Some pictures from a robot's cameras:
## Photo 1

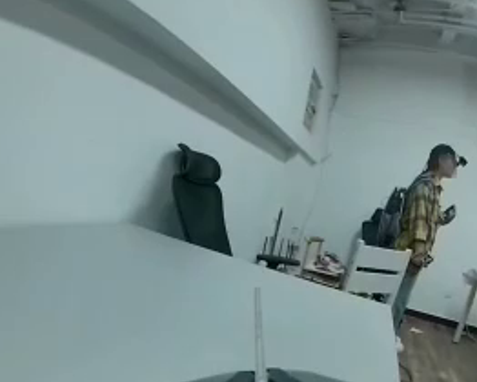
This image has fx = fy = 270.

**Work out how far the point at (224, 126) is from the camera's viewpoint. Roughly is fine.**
Approximately 1.6 m

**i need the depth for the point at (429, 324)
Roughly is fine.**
Approximately 2.2 m

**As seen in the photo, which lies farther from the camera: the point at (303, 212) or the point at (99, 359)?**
The point at (303, 212)

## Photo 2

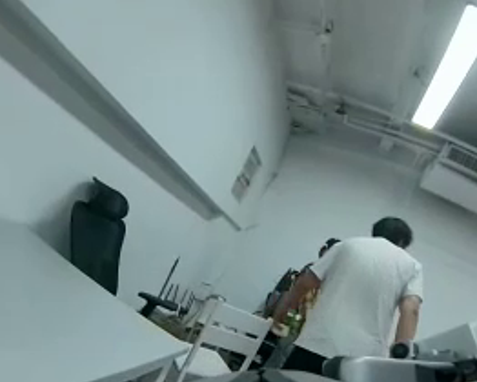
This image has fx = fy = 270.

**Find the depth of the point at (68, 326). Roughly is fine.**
Approximately 0.5 m

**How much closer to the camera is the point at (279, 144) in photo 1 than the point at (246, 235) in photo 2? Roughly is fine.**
0.9 m

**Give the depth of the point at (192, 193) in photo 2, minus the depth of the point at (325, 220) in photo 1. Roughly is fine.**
-0.6 m

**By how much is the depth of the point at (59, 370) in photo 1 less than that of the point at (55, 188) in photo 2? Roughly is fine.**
1.0 m

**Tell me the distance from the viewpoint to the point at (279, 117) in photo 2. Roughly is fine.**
Approximately 3.0 m

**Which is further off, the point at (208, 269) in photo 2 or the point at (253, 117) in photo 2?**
The point at (208, 269) in photo 2

